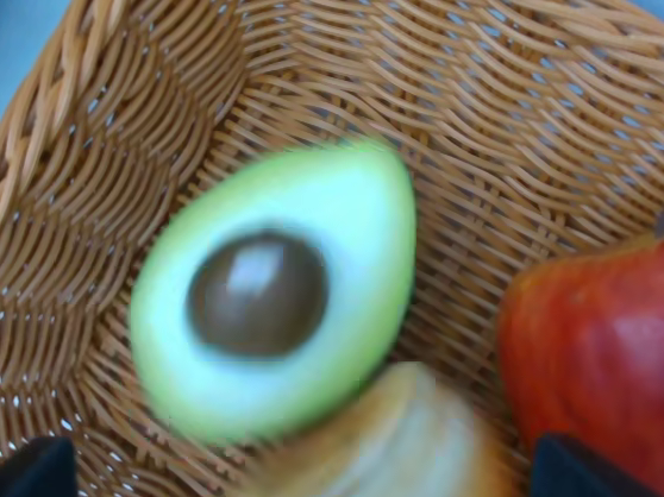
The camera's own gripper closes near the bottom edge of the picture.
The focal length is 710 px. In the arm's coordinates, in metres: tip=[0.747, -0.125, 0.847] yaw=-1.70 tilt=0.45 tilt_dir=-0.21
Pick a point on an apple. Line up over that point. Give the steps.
Apple: pixel (581, 324)
Spot straight below the gripper: (292, 430)
Gap right in the picture ≈ 0.059 m
Gap up in the picture ≈ 0.025 m
Picture right, in the arm's axes = (cos(yaw), sin(yaw)) = (cos(-1.70), sin(-1.70)) = (-0.129, -0.992)
Picture up, in the arm's axes = (-sin(yaw), cos(yaw)) = (0.992, -0.129)
Move = gap right * picture right + gap up * picture up = 0.059 * (-0.129, -0.992) + 0.025 * (0.992, -0.129) = (0.017, -0.062) m
Target = tip + move = (0.747, -0.125) + (0.017, -0.062) = (0.764, -0.187) m
Distance to move = sqrt(0.017^2 + (-0.062)^2) = 0.064 m
Lined up already (within 0.02 m)? 0.064 >= 0.02, so no
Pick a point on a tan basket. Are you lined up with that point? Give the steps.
Tan basket: pixel (519, 107)
Spot straight below the gripper: (292, 430)
Gap right in the picture ≈ 0.064 m
Gap up in the picture ≈ 0.084 m
Picture right, in the arm's axes = (cos(yaw), sin(yaw)) = (cos(-1.70), sin(-1.70)) = (-0.129, -0.992)
Picture up, in the arm's axes = (-sin(yaw), cos(yaw)) = (0.992, -0.129)
Move = gap right * picture right + gap up * picture up = 0.064 * (-0.129, -0.992) + 0.084 * (0.992, -0.129) = (0.075, -0.074) m
Target = tip + move = (0.747, -0.125) + (0.075, -0.074) = (0.822, -0.199) m
Distance to move = sqrt(0.075^2 + (-0.074)^2) = 0.105 m
Lined up (within 0.02 m)? 0.105 >= 0.02, so no
